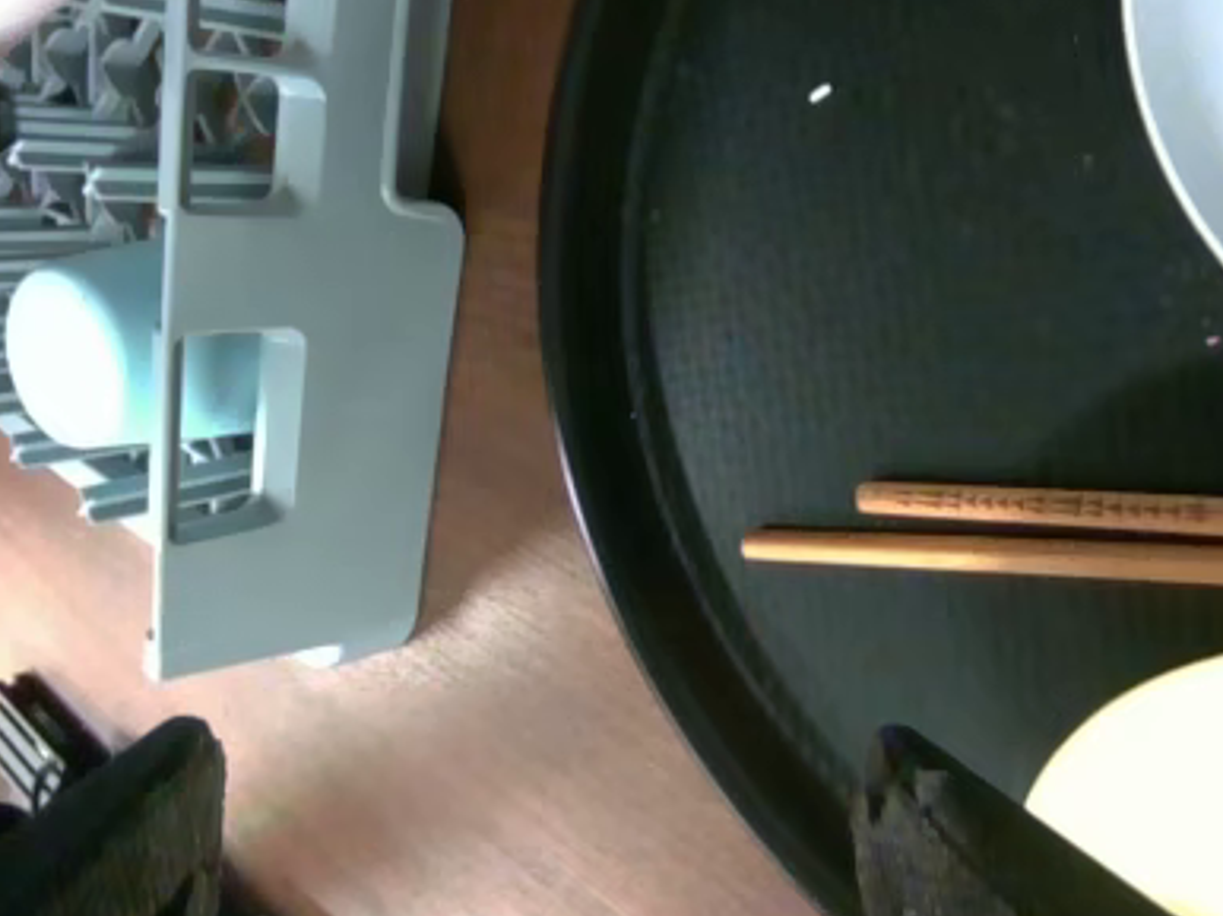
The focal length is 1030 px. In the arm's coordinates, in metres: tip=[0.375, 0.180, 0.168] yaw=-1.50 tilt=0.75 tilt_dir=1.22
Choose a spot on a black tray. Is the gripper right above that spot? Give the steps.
Black tray: pixel (882, 283)
Going straight down, the gripper lands at: (1046, 471)
Offset right in the image ≈ -0.039 m
Offset up in the image ≈ 0.040 m
Image right, in the arm's axes = (cos(yaw), sin(yaw)) = (cos(-1.50), sin(-1.50)) = (0.071, -0.997)
Image up, in the arm's axes = (-sin(yaw), cos(yaw)) = (0.997, 0.071)
Move = offset right * image right + offset up * image up = -0.039 * (0.071, -0.997) + 0.040 * (0.997, 0.071) = (0.037, 0.042) m
Goal = tip + move = (0.375, 0.180) + (0.037, 0.042) = (0.412, 0.222) m
Distance to move = sqrt(0.037^2 + 0.042^2) = 0.056 m
Lined up (within 0.02 m)? 0.056 >= 0.02, so no
